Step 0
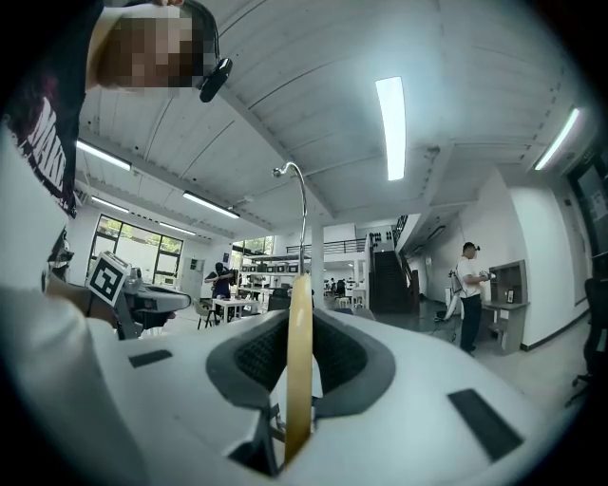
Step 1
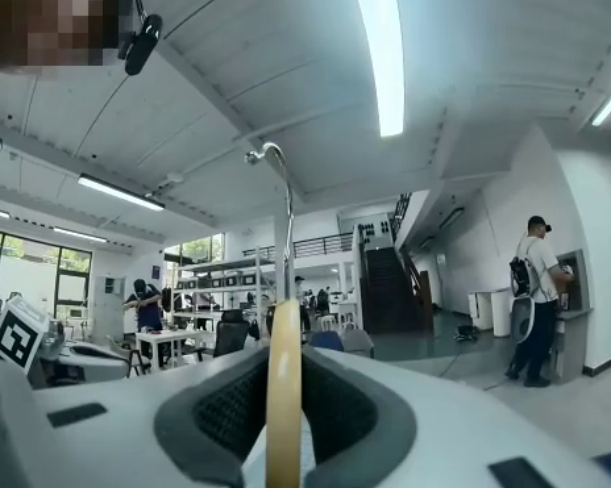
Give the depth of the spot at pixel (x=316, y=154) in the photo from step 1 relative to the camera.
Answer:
2.27 metres
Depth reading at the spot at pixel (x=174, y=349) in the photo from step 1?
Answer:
2.85 metres
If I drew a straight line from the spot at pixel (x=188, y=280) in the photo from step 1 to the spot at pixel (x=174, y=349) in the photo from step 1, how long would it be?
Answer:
1.30 metres
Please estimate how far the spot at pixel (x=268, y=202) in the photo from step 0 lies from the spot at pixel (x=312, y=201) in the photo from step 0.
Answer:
0.93 metres
